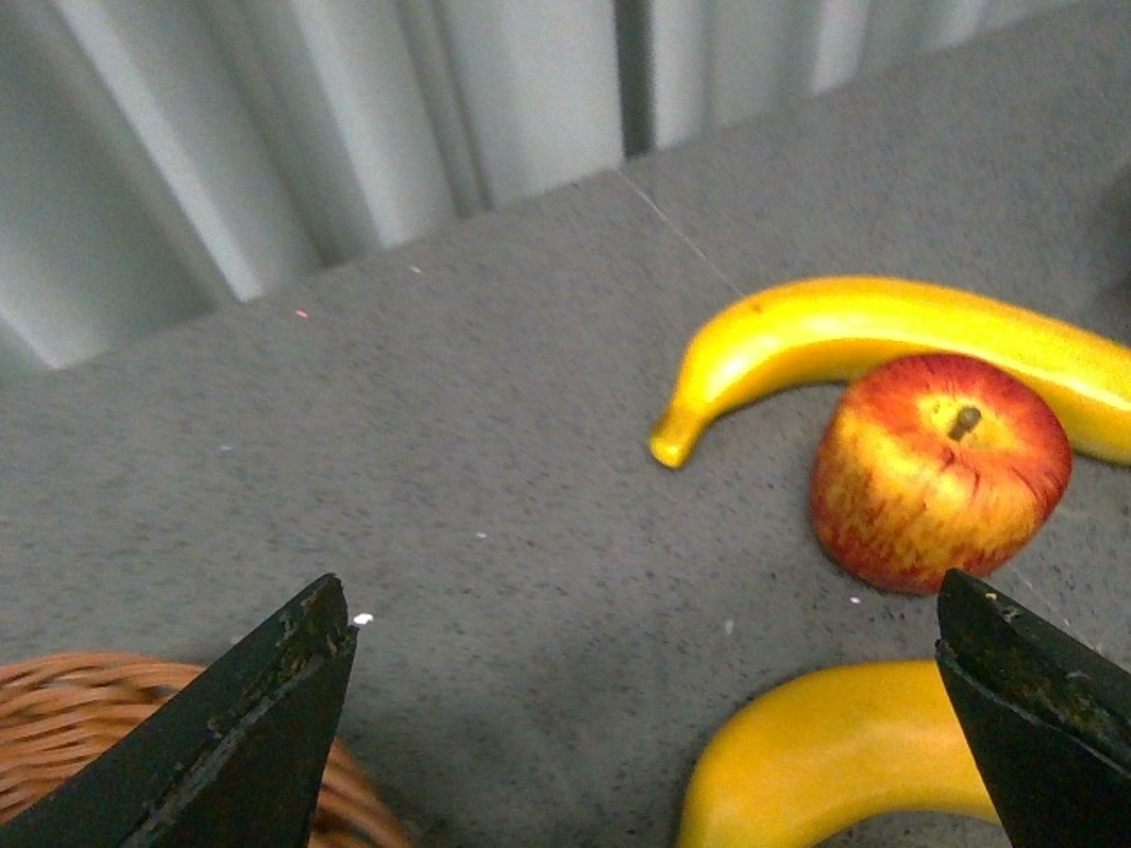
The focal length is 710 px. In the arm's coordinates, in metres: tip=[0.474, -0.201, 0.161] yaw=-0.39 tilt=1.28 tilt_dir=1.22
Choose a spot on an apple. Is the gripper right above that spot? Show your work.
Apple: pixel (944, 460)
Going straight down, the gripper lands at: (646, 831)
Error right in the image: about 0.089 m
Error up in the image: about 0.075 m
Image right, in the arm's axes = (cos(yaw), sin(yaw)) = (cos(-0.39), sin(-0.39)) = (0.925, -0.380)
Image up, in the arm's axes = (-sin(yaw), cos(yaw)) = (0.380, 0.925)
Move = error right * image right + error up * image up = 0.089 * (0.925, -0.380) + 0.075 * (0.380, 0.925) = (0.111, 0.036) m
Goal = tip + move = (0.474, -0.201) + (0.111, 0.036) = (0.585, -0.165) m
Distance to move = sqrt(0.111^2 + 0.036^2) = 0.117 m
Lined up (within 0.02 m)? 0.117 >= 0.02, so no
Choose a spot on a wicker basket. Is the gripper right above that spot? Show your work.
Wicker basket: pixel (68, 705)
Going straight down, the gripper lands at: (646, 831)
Error right in the image: about -0.141 m
Error up in the image: about 0.014 m
Image right, in the arm's axes = (cos(yaw), sin(yaw)) = (cos(-0.39), sin(-0.39)) = (0.925, -0.380)
Image up, in the arm's axes = (-sin(yaw), cos(yaw)) = (0.380, 0.925)
Move = error right * image right + error up * image up = -0.141 * (0.925, -0.380) + 0.014 * (0.380, 0.925) = (-0.125, 0.067) m
Goal = tip + move = (0.474, -0.201) + (-0.125, 0.067) = (0.349, -0.134) m
Distance to move = sqrt((-0.125)^2 + 0.067^2) = 0.142 m
Lined up (within 0.02 m)? 0.142 >= 0.02, so no
